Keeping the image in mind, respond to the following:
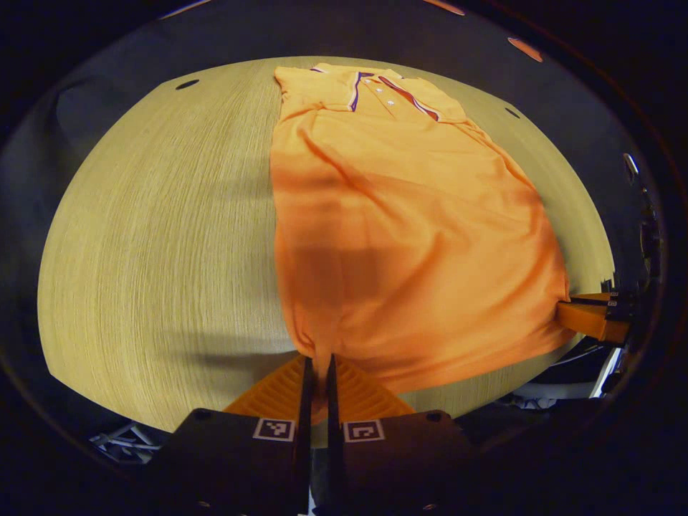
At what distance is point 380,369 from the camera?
14.2cm

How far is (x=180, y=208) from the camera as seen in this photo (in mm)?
165

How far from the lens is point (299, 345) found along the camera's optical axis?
0.463 ft

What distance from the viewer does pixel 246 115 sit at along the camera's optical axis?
0.700ft

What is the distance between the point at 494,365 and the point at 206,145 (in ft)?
1.25

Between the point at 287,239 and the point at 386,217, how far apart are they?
8.0cm

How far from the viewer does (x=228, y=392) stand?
124mm

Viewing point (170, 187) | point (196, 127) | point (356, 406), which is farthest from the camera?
point (196, 127)

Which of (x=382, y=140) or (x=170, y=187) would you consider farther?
(x=382, y=140)

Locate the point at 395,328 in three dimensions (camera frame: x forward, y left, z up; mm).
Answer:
(149, -37, -55)

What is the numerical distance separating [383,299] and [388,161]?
14.7 cm

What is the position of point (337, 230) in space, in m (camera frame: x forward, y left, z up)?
(0.171, 0.005, 0.024)

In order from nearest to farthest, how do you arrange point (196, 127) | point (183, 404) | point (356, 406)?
1. point (356, 406)
2. point (183, 404)
3. point (196, 127)

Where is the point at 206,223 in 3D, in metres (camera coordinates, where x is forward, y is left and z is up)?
(0.163, 0.113, 0.034)

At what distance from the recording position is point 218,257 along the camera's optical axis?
0.16 meters

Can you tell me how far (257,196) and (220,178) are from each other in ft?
0.16

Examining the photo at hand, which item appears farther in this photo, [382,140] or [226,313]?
[382,140]

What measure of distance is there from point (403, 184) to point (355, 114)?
0.436ft

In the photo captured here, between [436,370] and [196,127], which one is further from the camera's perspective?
[196,127]

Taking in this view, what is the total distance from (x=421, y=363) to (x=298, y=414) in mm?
103

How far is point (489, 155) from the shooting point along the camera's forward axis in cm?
23.7

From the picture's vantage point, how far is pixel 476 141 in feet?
0.80

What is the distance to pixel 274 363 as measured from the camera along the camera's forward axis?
0.452 feet
